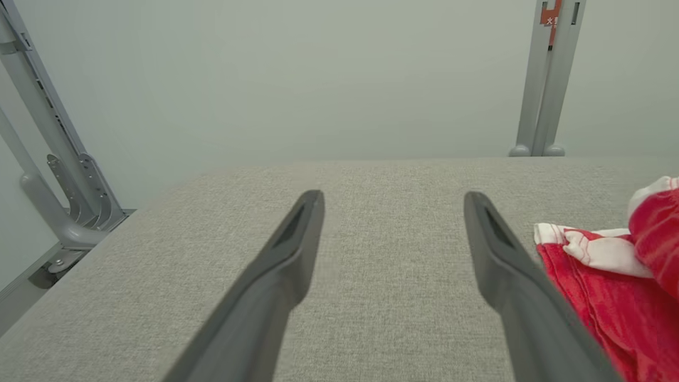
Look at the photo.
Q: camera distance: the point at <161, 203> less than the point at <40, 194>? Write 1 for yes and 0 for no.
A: 1
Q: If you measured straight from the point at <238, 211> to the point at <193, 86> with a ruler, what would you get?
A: 18.7 inches
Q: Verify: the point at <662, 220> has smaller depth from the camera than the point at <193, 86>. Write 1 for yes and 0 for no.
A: 1
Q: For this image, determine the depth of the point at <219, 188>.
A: 16.2 inches
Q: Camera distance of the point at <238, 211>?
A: 14.1 inches
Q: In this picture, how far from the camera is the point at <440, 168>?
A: 14.8 inches
